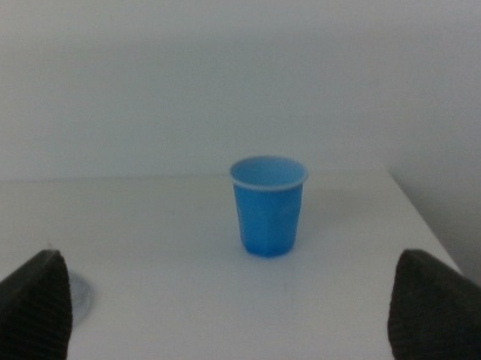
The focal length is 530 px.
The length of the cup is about 9.3 cm.
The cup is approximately 5.5 cm in width.
